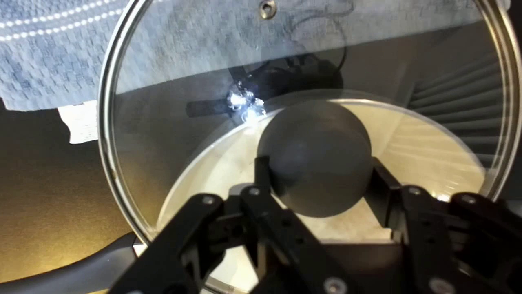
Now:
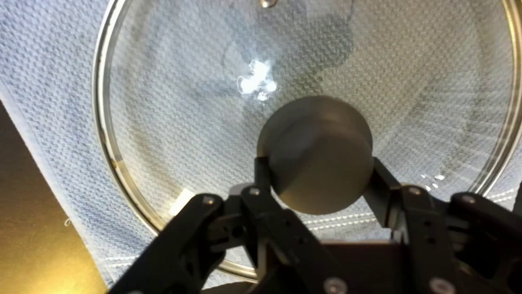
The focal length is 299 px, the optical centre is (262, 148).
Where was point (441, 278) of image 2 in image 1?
on the gripper
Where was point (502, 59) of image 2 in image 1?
out of view
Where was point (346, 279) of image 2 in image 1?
on the gripper
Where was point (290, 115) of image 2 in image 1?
moved
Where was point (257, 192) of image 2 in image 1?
on the gripper
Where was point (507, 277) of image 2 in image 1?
on the gripper
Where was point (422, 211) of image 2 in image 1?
on the gripper
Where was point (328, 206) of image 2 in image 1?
moved
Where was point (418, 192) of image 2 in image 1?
on the gripper
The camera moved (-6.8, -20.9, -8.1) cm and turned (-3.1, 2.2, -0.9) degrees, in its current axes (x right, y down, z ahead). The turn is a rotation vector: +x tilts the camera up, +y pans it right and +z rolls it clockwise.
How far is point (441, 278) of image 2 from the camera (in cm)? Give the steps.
In image 1: it moves with the camera, so can't triangulate
Depth ≈ 7.1 cm
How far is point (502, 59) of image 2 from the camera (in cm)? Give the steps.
In image 1: out of view, so can't triangulate
Depth ≈ 22.3 cm
